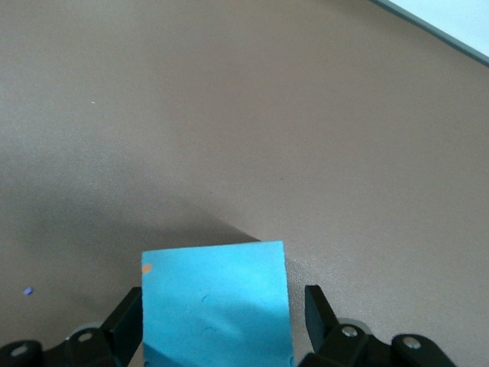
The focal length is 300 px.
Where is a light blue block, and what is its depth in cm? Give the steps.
Location: (216, 300)
Edges: (143, 311), (288, 303)
Apparent span = √((288 - 143)² + (311 - 303)²) = 145 px
True span ≈ 6.0 cm
Depth = focal length · true span / apparent span = 300 · 6.0 / 145 = 12.4 cm
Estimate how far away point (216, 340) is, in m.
0.121
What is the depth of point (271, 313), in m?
0.125
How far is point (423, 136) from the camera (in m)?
0.214
